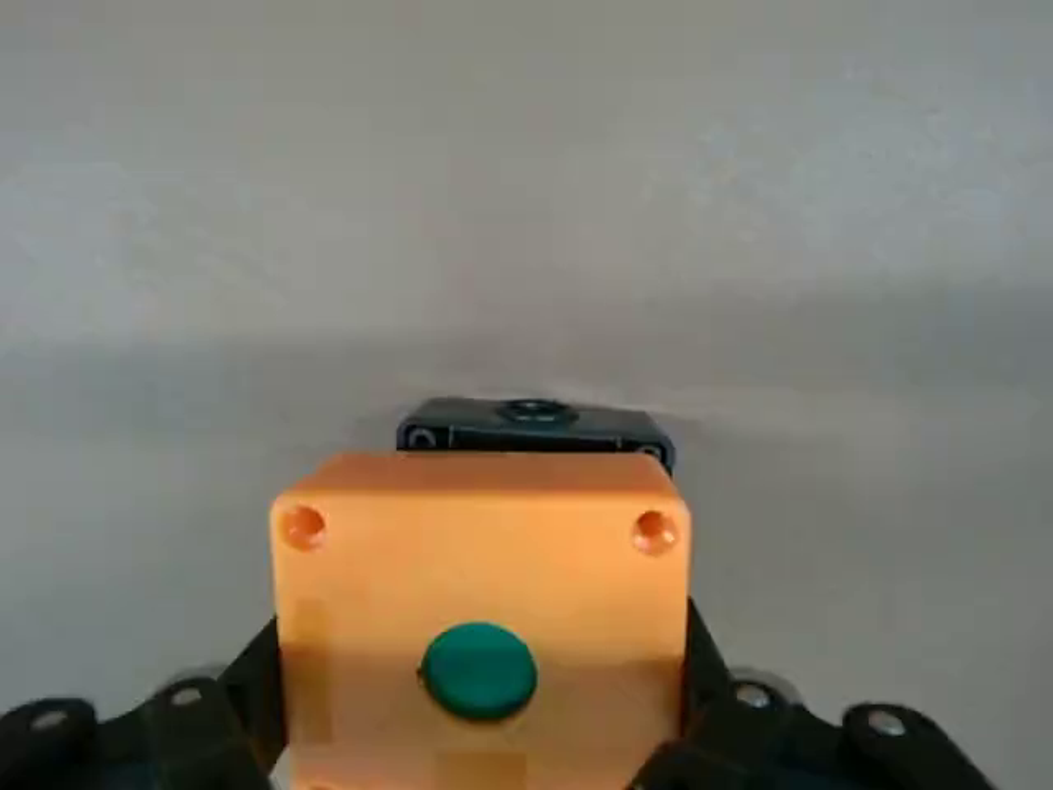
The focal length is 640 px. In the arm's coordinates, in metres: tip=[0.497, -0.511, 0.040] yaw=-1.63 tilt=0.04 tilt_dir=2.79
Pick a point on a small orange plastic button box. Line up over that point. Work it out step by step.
Small orange plastic button box: at (481, 619)
Going straight down, the gripper lands at: (495, 611)
Gap right in the image ≈ 0.001 m
Gap up in the image ≈ 0.018 m
Image right, in the arm's axes = (cos(yaw), sin(yaw)) = (cos(-1.63), sin(-1.63)) = (-0.059, -0.998)
Image up, in the arm's axes = (-sin(yaw), cos(yaw)) = (0.998, -0.059)
Move = gap right · image right + gap up · image up = 0.001 · (-0.059, -0.998) + 0.018 · (0.998, -0.059) = (0.018, -0.002) m
Target = tip + move = (0.497, -0.511) + (0.018, -0.002) = (0.515, -0.513) m
Length of the move = √(0.018² + (-0.002)²) = 0.018 m
Lined up before moving (within 0.02 m)? 0.018 < 0.02, so yes
